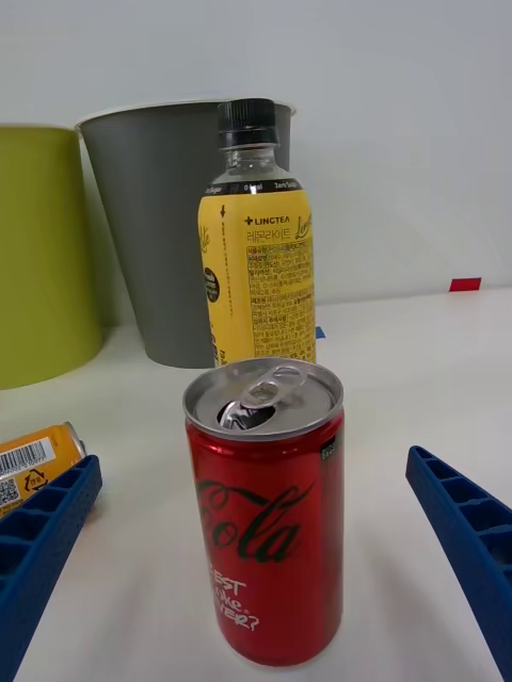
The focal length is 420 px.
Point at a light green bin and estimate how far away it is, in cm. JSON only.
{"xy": [43, 257], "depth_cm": 37.8}
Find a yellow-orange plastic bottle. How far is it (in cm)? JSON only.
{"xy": [256, 272], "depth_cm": 21.1}
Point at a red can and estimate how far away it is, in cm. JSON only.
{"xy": [267, 500], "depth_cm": 12.0}
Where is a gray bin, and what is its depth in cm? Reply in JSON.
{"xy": [150, 234], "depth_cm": 35.7}
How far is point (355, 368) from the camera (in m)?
0.385
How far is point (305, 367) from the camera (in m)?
0.149
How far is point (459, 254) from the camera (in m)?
0.572
